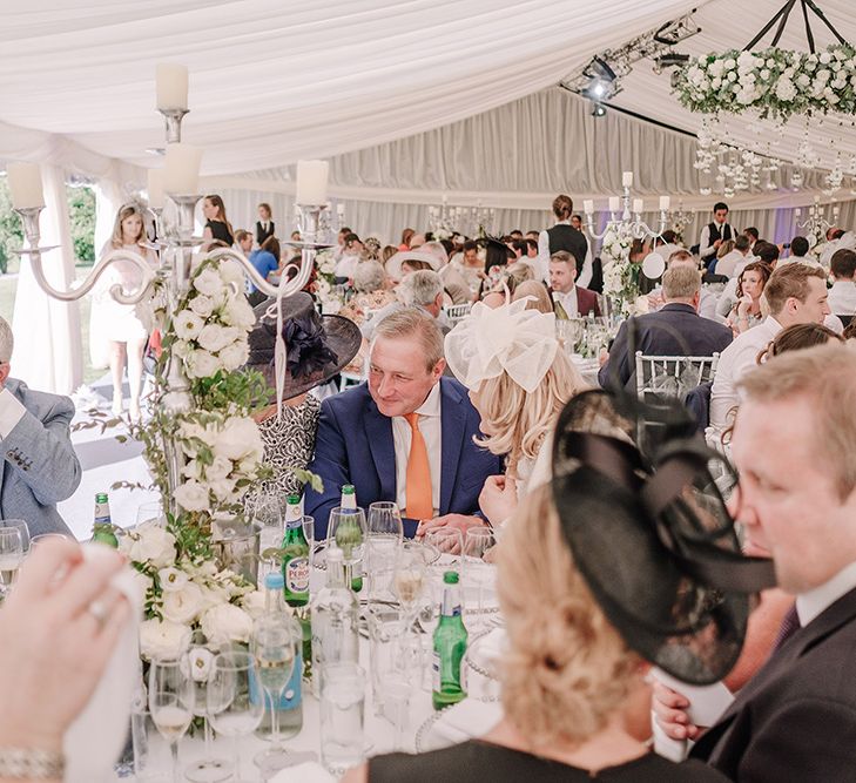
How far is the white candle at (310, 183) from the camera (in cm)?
210.7
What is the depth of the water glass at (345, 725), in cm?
157.1
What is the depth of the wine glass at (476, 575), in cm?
223.8
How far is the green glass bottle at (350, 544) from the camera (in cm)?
228.5
